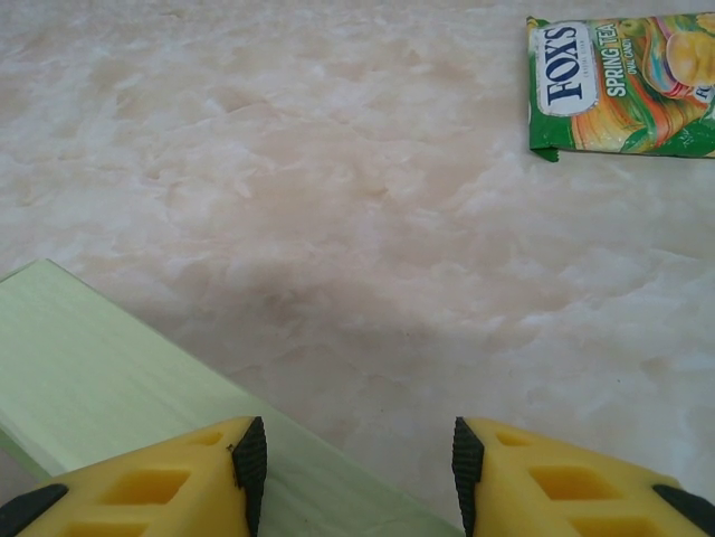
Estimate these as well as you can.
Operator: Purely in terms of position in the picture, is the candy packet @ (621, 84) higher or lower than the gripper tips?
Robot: Higher.
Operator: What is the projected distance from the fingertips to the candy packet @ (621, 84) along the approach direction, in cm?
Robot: 21.7cm.
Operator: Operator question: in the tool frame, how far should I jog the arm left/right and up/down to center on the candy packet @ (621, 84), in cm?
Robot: 16.0cm right; 6.1cm up.
